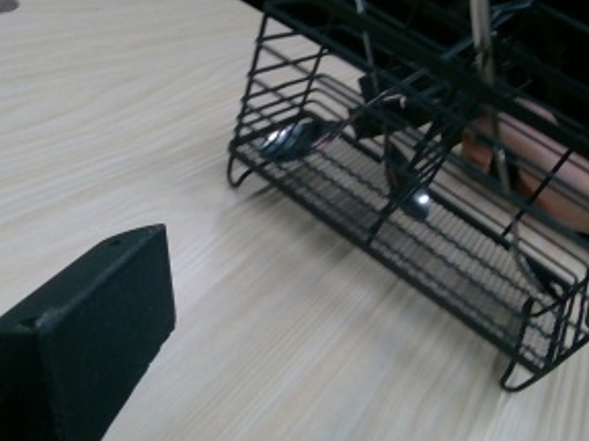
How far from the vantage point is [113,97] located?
0.321 m

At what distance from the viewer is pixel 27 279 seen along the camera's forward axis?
0.205 metres

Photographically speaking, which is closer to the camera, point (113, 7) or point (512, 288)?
point (512, 288)

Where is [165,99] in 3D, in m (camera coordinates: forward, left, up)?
(0.336, 0.094, 0.089)

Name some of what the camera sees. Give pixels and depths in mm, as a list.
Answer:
- cutlery (302, 138): 264 mm

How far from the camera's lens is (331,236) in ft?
0.887

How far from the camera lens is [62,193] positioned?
246mm

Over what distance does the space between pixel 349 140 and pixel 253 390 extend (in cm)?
14.7

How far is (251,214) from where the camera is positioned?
26.9cm

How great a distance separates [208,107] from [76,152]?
104 mm

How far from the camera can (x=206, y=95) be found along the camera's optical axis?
0.354 m

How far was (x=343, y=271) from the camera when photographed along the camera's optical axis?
25.2 cm

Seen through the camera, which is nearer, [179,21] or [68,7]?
[68,7]

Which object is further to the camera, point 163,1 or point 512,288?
point 163,1

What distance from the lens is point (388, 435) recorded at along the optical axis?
0.189 meters

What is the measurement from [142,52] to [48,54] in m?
0.068

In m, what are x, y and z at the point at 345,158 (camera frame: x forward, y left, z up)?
(0.339, -0.040, 0.047)

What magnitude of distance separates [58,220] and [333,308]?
0.144 metres
